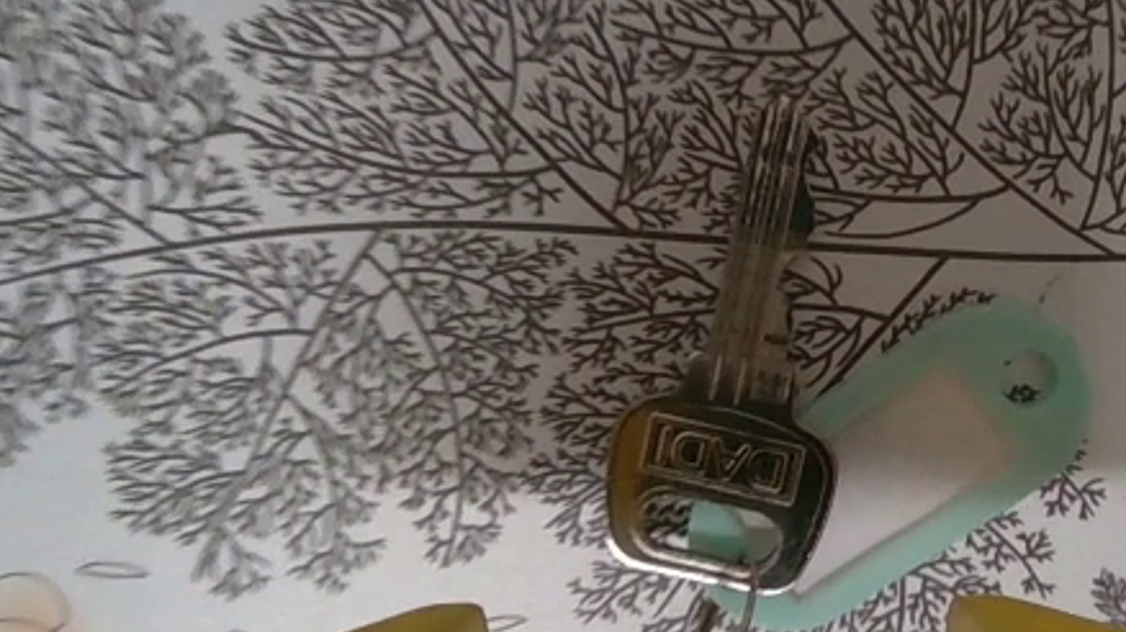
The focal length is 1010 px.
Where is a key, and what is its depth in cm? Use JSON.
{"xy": [718, 443], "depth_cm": 11.0}
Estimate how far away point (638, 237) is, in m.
0.11
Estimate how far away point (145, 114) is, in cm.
10.9
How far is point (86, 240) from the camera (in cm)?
11.1
